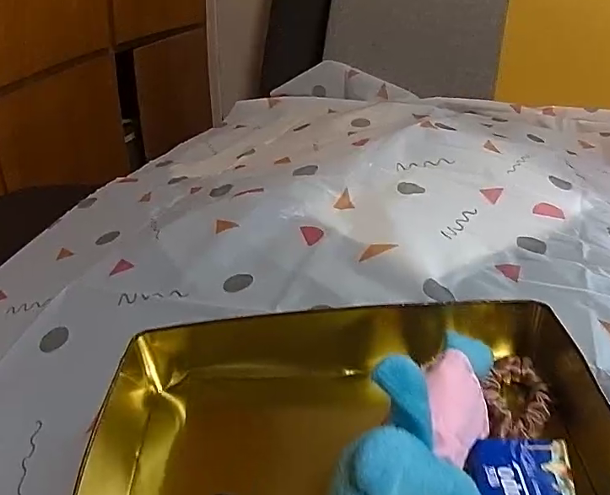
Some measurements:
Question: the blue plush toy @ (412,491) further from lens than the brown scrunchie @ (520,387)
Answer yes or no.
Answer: No

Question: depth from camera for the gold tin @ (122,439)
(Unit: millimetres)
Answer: 282 mm

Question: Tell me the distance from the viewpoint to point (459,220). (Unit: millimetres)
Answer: 498 mm

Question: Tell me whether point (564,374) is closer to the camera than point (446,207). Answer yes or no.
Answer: Yes

